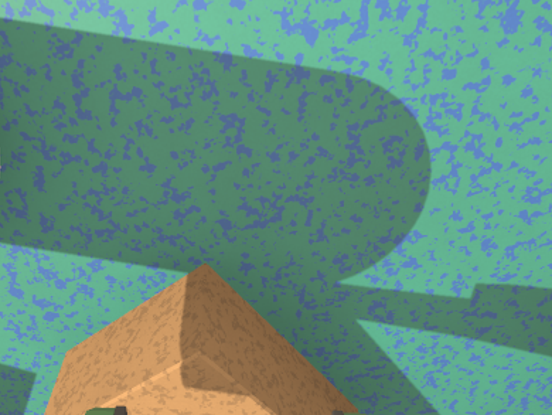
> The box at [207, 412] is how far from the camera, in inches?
5 in
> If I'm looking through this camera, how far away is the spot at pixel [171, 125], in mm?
127 mm
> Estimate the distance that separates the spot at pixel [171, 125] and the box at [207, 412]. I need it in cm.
8 cm
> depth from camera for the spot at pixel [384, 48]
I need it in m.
0.12 m
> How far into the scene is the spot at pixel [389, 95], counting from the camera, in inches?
5 in
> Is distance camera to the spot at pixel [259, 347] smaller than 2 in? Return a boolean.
false
